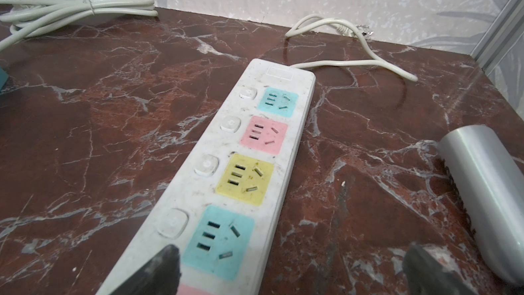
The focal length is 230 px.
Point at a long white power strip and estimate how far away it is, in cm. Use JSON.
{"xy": [255, 147], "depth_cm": 18.4}
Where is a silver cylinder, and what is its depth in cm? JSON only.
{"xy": [503, 202], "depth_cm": 16.5}
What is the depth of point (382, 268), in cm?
16.4
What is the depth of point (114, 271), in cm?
12.2
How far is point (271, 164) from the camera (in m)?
0.175
